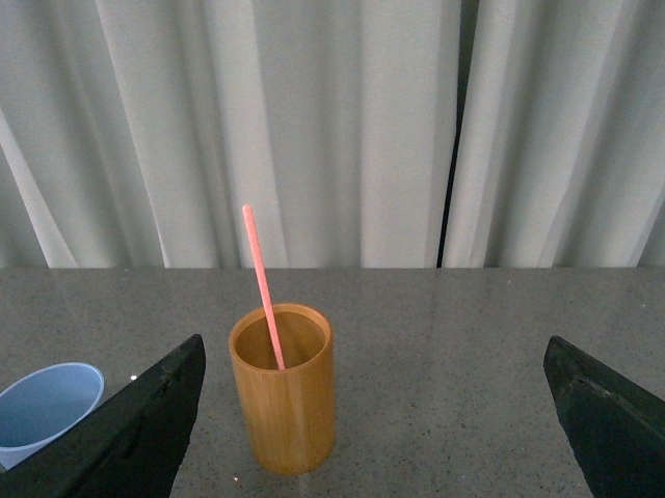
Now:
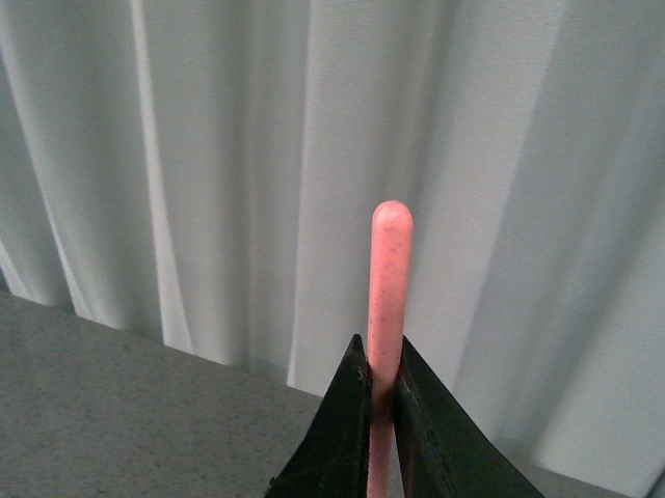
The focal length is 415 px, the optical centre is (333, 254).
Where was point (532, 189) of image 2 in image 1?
[273, 41]
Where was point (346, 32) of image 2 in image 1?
out of view
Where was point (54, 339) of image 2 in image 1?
out of view
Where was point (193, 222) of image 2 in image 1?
[40, 136]
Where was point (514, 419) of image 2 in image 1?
[340, 240]
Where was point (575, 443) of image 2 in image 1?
[376, 238]
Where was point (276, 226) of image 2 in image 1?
[117, 133]
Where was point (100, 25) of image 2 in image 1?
out of view
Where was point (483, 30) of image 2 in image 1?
out of view
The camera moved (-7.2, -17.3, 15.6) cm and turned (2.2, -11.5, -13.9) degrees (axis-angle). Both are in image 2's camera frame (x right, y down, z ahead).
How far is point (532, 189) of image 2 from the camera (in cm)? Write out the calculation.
Same point in image 1: (273, 41)
Lens distortion: small
Corrected for the turn = (273, 41) rotated by (-2.2, 11.5, 13.9) degrees = (406, 62)
Parallax in y = 62 - 189 = -127 px
Pixels from centre = 62 - 254 = -192 px
Depth = (focal length · move down - pixels from centre · move ahead) / parallax = (415 · (-17.3) - (-192) · 15.6) / (-127) = (-7179.5 - (-2995.2)) / (-127) = -4184.3 / (-127) = 32.9 cm
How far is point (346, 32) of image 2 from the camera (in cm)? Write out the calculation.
Same point in image 1: out of view, so can't triangulate
Depth ≈ 31.7 cm
